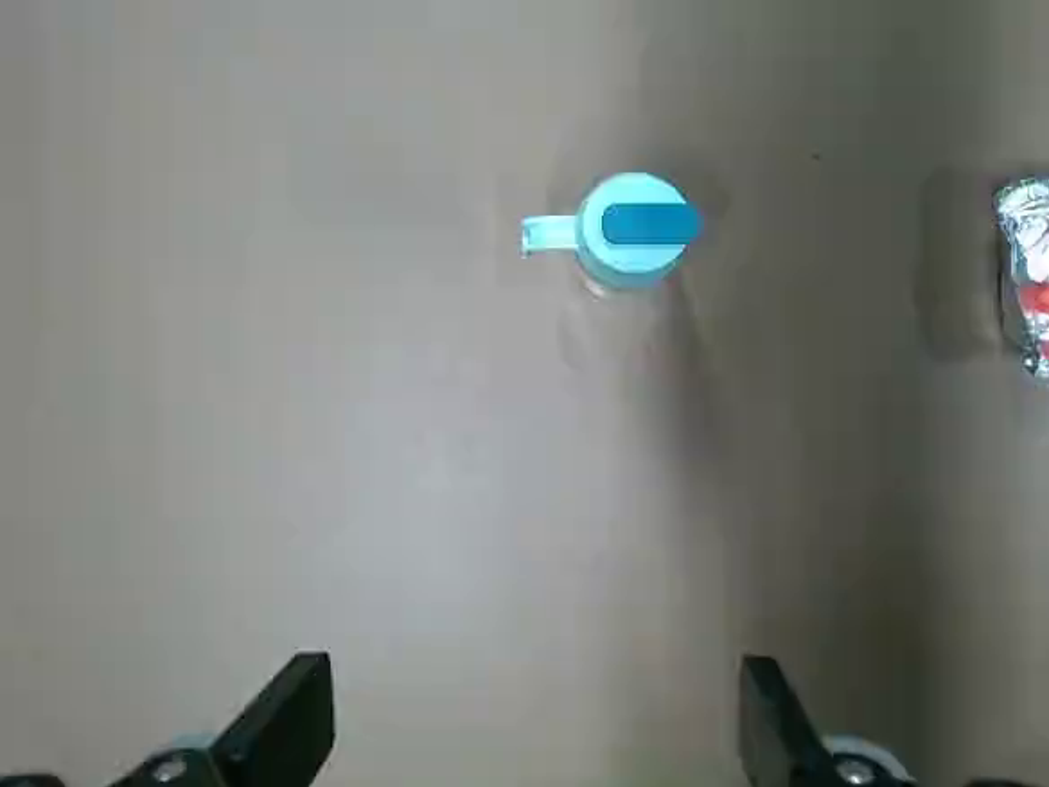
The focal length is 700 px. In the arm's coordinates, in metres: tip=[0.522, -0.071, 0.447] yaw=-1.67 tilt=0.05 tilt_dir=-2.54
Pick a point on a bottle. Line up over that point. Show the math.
Bottle: pixel (631, 230)
Where the gripper would land: (561, 415)
Error right in the image ≈ 0.042 m
Error up in the image ≈ 0.127 m
Image right, in the arm's axes = (cos(yaw), sin(yaw)) = (cos(-1.67), sin(-1.67)) = (-0.099, -0.995)
Image up, in the arm's axes = (-sin(yaw), cos(yaw)) = (0.995, -0.099)
Move = error right * image right + error up * image up = 0.042 * (-0.099, -0.995) + 0.127 * (0.995, -0.099) = (0.122, -0.054) m
New position = tip + move = (0.522, -0.071) + (0.122, -0.054) = (0.644, -0.125) m
Length of the move = sqrt(0.122^2 + (-0.054)^2) = 0.133 m
Lined up before moving (within 0.02 m)? 0.133 >= 0.02, so no
